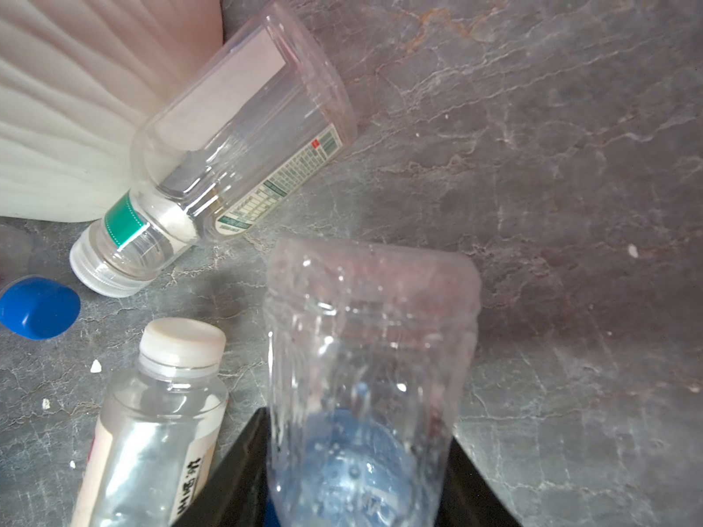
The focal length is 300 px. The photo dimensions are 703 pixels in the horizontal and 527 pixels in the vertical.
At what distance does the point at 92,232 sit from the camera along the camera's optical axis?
14.8cm

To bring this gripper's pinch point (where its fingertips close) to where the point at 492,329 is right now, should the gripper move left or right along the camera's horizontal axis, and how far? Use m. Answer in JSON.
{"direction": "right", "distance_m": 0.079}

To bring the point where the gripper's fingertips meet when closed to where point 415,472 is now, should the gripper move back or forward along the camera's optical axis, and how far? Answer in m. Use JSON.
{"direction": "back", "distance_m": 0.027}

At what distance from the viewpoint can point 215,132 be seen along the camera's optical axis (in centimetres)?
13.0

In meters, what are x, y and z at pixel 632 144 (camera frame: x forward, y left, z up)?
(0.154, -0.142, 0.057)

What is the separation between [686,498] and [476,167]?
0.577 feet

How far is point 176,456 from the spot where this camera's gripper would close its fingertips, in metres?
0.09

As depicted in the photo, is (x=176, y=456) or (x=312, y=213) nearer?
(x=176, y=456)

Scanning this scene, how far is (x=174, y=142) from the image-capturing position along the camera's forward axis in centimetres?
13.2

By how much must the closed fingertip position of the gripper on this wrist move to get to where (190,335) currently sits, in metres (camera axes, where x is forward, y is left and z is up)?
(0.042, 0.071, 0.016)

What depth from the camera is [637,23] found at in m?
0.15

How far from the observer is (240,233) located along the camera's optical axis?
17.2cm

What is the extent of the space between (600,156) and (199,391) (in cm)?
22.9

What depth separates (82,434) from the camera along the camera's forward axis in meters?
0.20

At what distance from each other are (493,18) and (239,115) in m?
0.15

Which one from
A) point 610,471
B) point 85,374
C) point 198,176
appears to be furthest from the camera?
point 85,374

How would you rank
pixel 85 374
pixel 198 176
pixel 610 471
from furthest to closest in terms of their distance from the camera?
1. pixel 85 374
2. pixel 610 471
3. pixel 198 176

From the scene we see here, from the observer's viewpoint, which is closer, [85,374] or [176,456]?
[176,456]

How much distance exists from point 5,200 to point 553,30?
29.8 centimetres

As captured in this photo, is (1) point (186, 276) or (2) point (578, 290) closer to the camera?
(2) point (578, 290)

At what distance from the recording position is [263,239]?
0.596ft

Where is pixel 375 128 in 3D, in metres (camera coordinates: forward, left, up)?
(0.174, -0.014, 0.075)

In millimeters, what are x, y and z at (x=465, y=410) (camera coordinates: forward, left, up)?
(162, -60, -73)

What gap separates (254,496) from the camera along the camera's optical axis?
3.00 inches

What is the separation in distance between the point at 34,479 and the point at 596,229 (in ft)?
1.25

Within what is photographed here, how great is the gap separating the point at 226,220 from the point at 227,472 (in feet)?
0.35

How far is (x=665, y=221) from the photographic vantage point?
151 mm
